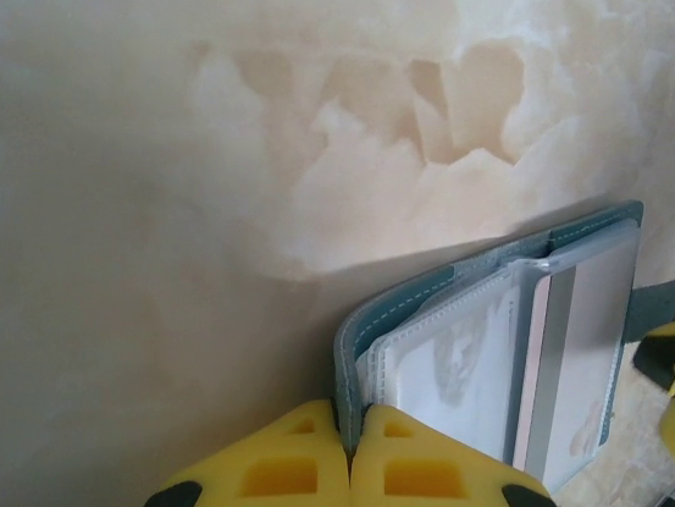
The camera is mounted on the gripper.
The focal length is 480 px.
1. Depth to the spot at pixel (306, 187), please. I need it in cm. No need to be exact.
8
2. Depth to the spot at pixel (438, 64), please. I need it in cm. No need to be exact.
10
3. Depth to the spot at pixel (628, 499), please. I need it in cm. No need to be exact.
32
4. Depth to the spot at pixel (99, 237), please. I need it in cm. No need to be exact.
7
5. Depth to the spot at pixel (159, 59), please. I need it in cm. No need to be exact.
6
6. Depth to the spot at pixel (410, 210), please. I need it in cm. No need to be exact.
10
